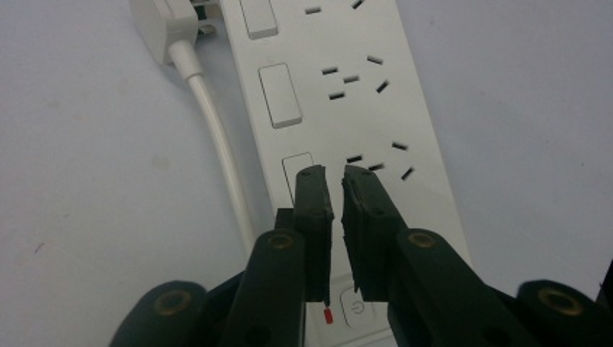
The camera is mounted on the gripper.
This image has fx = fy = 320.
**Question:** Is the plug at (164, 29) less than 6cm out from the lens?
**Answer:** no

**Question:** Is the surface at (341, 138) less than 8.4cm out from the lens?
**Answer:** no

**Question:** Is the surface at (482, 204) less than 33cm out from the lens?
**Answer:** yes

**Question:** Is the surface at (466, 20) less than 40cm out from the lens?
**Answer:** yes

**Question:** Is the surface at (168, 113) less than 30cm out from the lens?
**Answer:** yes

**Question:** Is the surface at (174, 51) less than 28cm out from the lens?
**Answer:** yes

